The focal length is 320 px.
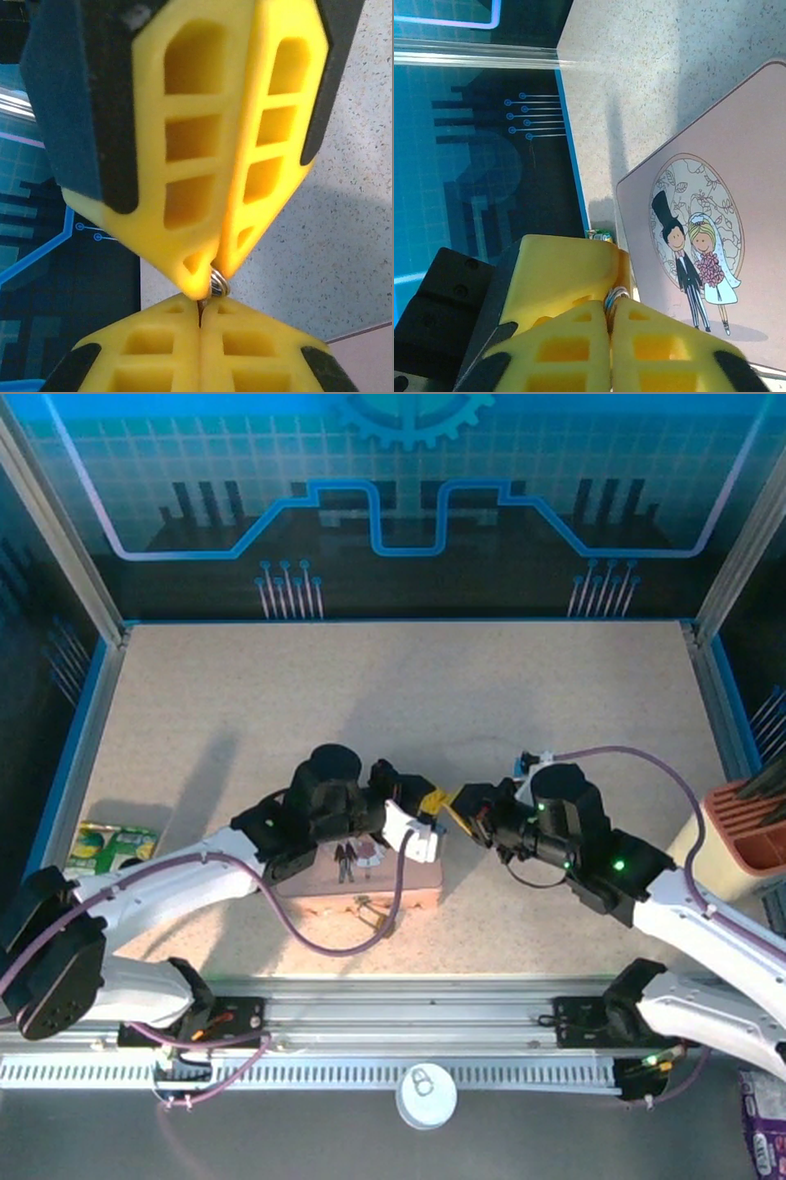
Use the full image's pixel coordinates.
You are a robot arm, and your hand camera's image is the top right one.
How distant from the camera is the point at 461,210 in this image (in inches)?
28.74

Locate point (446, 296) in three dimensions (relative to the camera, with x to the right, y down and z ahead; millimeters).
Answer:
(-64, 44, 144)

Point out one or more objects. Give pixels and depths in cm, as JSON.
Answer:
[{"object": "pink tin", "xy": [751, 188], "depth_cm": 19.2}]

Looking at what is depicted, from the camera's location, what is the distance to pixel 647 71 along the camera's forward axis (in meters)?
0.44

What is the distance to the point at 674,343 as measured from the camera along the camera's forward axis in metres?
0.07

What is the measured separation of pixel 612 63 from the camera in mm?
536

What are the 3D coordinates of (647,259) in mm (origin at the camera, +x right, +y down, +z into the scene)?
(59, 65, 326)

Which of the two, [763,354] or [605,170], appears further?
[605,170]

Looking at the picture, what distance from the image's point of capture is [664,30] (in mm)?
393

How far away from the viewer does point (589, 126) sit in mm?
666

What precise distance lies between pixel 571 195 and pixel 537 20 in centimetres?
41.9

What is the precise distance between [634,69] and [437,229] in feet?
1.74

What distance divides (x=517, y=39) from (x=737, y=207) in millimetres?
764

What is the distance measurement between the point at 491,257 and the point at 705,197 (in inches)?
23.63

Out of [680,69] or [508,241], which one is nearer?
[680,69]

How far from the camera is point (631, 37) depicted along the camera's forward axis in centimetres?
46.7

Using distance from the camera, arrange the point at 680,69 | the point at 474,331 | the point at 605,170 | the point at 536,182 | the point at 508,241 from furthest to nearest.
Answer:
the point at 536,182
the point at 508,241
the point at 605,170
the point at 680,69
the point at 474,331

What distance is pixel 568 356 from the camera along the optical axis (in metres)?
0.07
